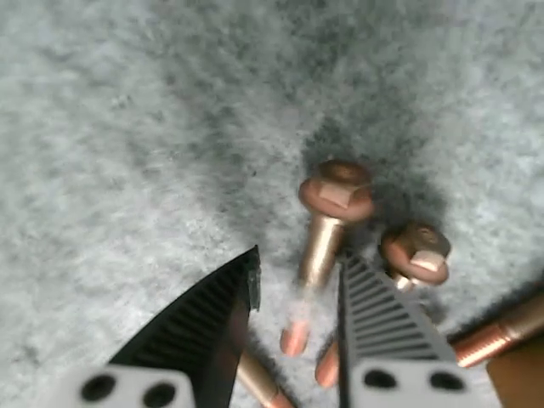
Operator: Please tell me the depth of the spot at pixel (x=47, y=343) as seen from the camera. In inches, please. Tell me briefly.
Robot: The distance between the lens and the spot at pixel (x=47, y=343) is 6.1 in.
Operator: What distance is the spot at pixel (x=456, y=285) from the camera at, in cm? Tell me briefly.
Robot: Relative to the camera, the spot at pixel (x=456, y=285) sits at a depth of 12.3 cm.
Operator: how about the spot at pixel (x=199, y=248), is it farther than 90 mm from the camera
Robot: yes
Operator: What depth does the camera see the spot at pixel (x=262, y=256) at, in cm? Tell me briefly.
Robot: From the viewpoint of this photo, the spot at pixel (x=262, y=256) is 12.7 cm away.
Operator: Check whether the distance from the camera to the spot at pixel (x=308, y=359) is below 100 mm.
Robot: no
